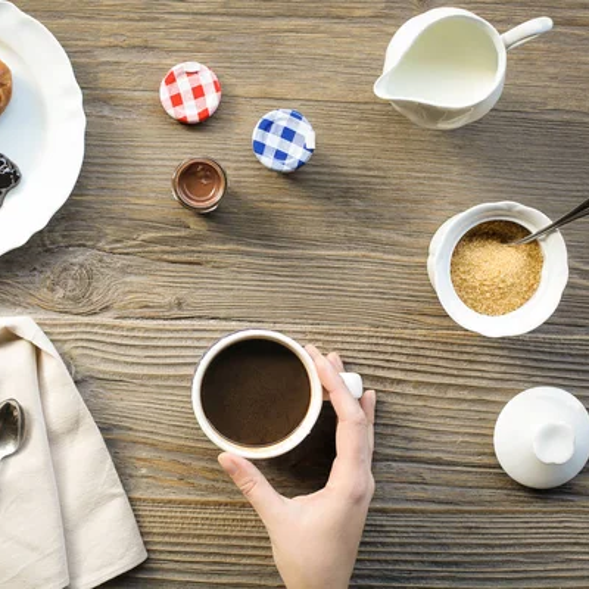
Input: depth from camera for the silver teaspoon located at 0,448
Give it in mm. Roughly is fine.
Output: 860
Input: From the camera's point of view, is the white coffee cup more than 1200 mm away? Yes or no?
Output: No.
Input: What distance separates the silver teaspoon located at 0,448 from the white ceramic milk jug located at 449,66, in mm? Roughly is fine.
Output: 438
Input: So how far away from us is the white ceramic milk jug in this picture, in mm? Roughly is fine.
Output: 843
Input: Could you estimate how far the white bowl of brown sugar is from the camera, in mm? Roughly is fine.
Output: 843
